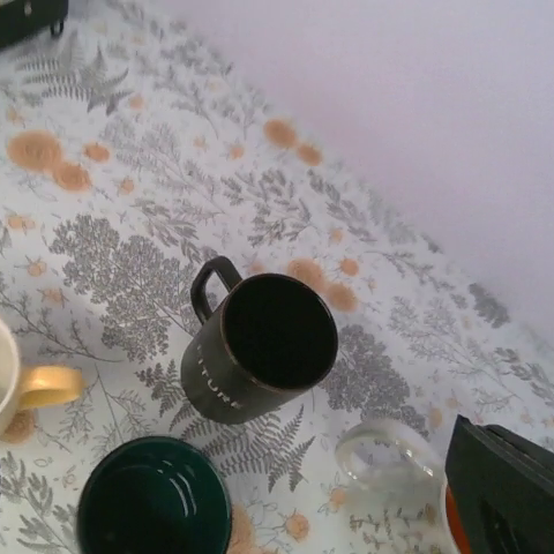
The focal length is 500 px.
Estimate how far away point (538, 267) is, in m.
0.503
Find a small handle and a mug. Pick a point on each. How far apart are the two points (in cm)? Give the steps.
Small handle: at (52, 383), depth ≈ 28.0 cm
Mug: at (259, 357), depth ≈ 40.7 cm
Gap in the image plane ≈ 12.6 cm
Depth gap = 40.7 − 28.0 = 12.7 cm
Straight-line distance = √(gap in the image plane² + depth gap²) = √(12.6² + 12.7²) = 17.9 cm
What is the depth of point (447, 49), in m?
0.432
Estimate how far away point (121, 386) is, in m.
0.386
